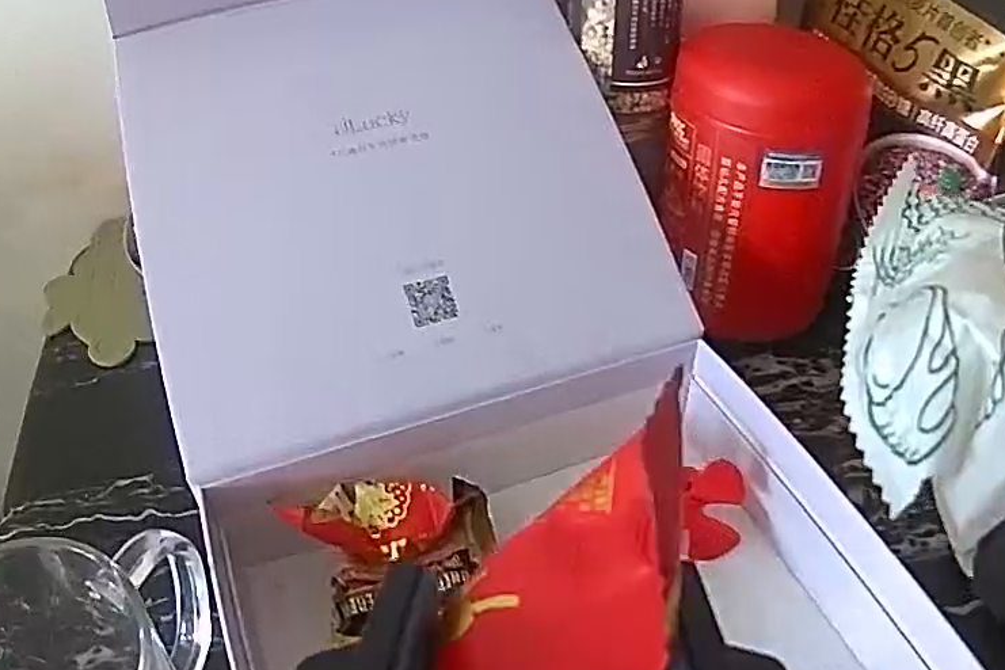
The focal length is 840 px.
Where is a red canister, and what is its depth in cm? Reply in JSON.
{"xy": [768, 124], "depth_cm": 36.2}
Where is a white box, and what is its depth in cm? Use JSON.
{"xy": [285, 25], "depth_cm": 36.8}
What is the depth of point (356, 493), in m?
0.299
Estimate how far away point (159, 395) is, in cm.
41.6
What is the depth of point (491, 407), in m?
0.334
